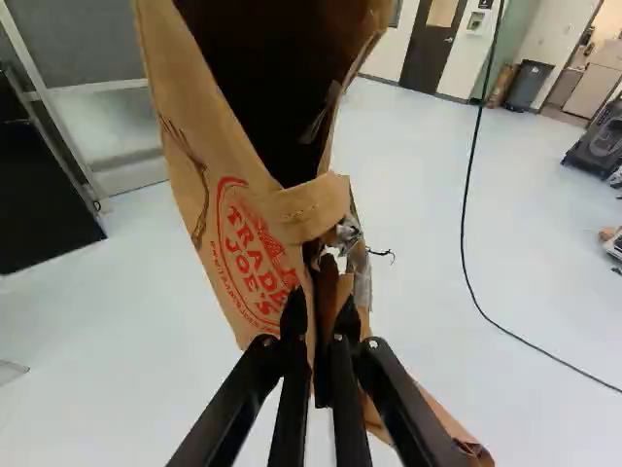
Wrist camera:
Q: Quick check: how far is point [403, 67] from point [441, 205], in cm? Digits only.
A: 621
Q: Quick check: how far is point [365, 81] from point [347, 415], in cm? Digits only.
A: 870
Q: Quick check: how far is point [80, 175] from point [129, 301], in cm? Digits only.
A: 102
Q: what is distance of point [80, 175] to the camera
In cm, please. Digits only.
A: 149
Q: Does point [403, 67] lie farther from the camera than point [129, 301]?
A: Yes
Q: How far from the camera would you say point [347, 415] is, in cm? Digits only.
A: 9
